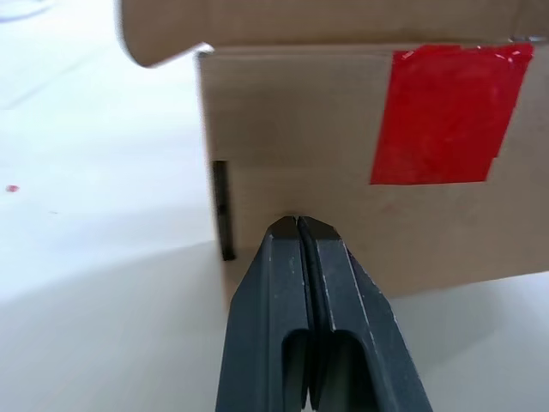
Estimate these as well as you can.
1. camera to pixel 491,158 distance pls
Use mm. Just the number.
95
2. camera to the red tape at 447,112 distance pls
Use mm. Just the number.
87
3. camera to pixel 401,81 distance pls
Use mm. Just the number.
83
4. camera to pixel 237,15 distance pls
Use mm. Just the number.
78
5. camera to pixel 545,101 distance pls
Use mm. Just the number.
89
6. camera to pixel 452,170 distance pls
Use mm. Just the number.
96
